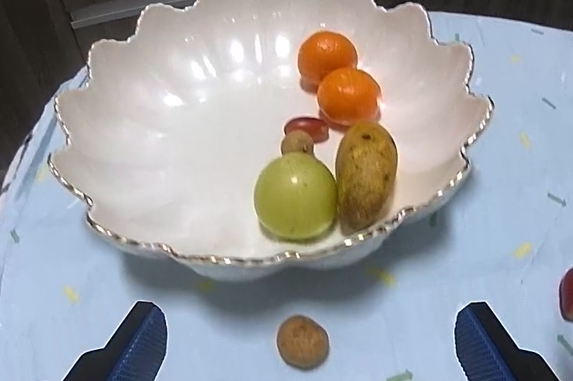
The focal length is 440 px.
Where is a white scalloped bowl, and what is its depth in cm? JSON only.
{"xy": [145, 107], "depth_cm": 31.6}
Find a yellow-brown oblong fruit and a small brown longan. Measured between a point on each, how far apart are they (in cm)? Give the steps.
Yellow-brown oblong fruit: pixel (365, 173), depth: about 22.6 cm
Small brown longan: pixel (301, 340), depth: about 20.4 cm
Difference in the image plane: about 8.8 cm
Depth difference = 22.6 - 20.4 = 2.2 cm
Total distance = sqrt(difference in the image plane^2 + depth difference^2) = sqrt(8.8^2 + 2.2^2) = 9.1 cm
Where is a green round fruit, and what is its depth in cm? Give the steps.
Position in the image: (296, 196)
Opposite edges: (253, 197), (337, 197)
Size in the image = 337 - 253 = 84 px
Actual size: about 4.5 cm
Distance from the camera = focal length * actual size / size in the image = 440 * 4.5 / 84 = 23.6 cm
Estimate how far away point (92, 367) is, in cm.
7.8
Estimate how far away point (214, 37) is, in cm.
35.0
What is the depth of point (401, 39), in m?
0.322
